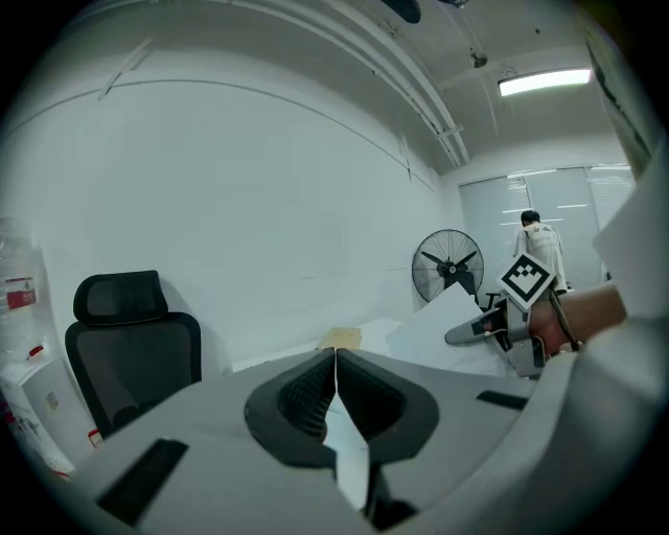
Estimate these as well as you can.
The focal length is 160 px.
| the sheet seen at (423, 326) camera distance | 28 cm |
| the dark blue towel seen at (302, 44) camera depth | can't see any dark blue towel |
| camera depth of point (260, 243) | 65 cm |
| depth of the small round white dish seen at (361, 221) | can't see any small round white dish |
